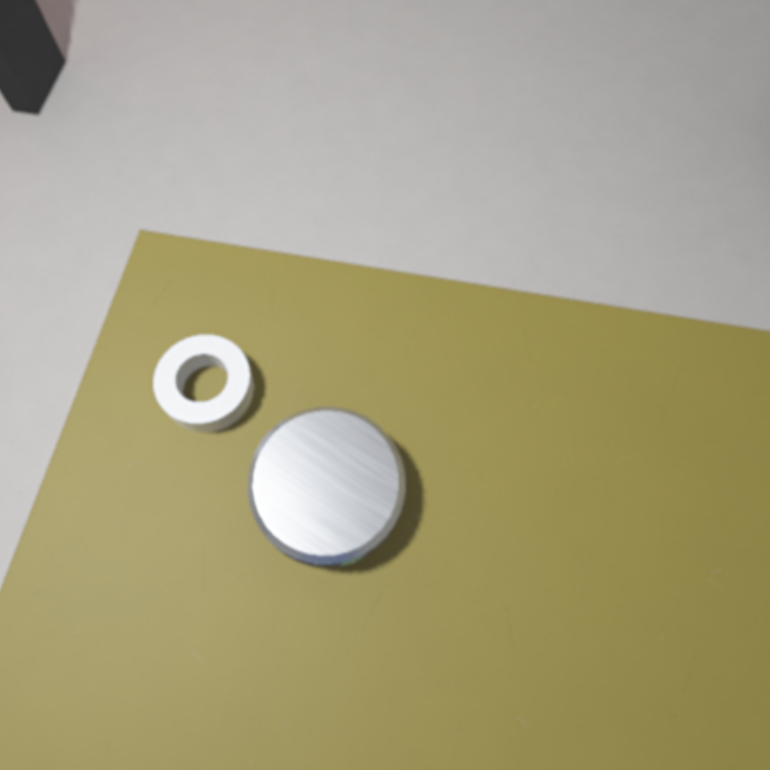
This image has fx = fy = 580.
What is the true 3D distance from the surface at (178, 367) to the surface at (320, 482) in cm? About 11.5 cm.
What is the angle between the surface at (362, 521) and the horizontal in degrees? About 0°.
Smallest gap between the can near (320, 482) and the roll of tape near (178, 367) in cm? About 2.9 cm.
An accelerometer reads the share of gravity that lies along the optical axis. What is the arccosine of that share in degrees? About 22°.
